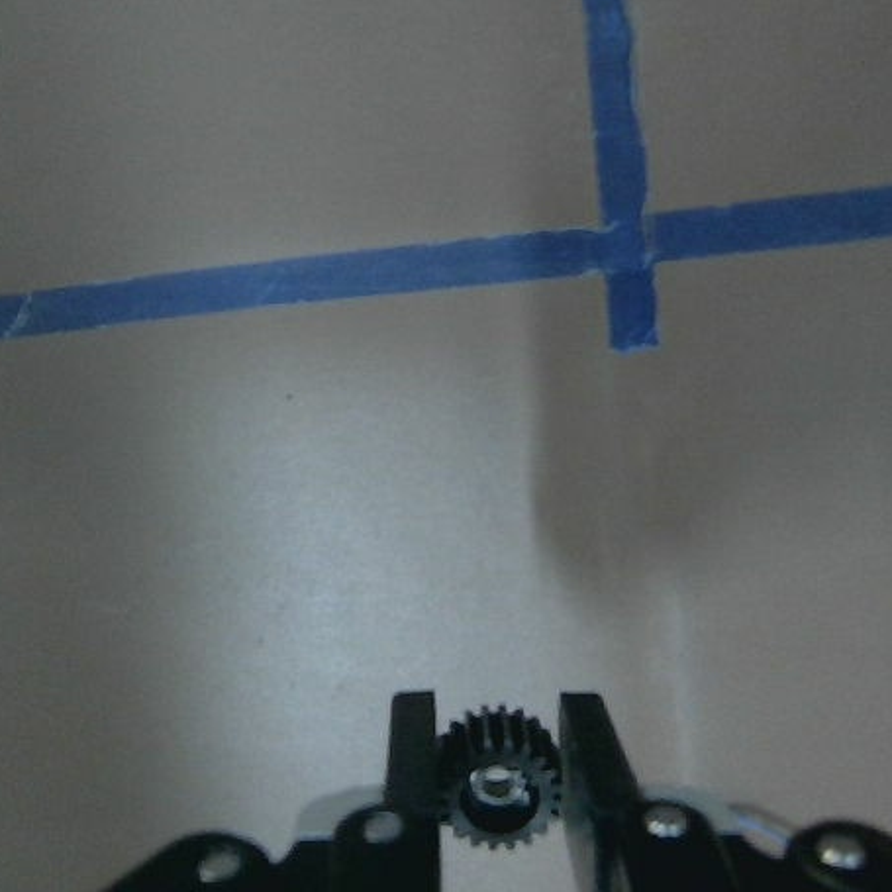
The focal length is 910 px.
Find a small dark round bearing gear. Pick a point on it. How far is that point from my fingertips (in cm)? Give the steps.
Where the fingertips would meet: at (496, 749), depth ≈ 16.0 cm
Small dark round bearing gear: at (496, 755), depth ≈ 14.2 cm
Forward = object depth - fingertip depth = 14.2 - 16.0 = -1.8 cm
Right of the fingertips ≈ -0.1 cm
Down from the fingertips ≈ -0.6 cm
Distance = sqrt(forward^2 + right^2 + down^2) = sqrt((-1.8)^2 + (-0.1)^2 + (-0.6)^2) = 1.9 cm
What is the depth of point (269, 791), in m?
0.23
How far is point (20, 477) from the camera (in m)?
0.22
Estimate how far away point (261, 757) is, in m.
0.22
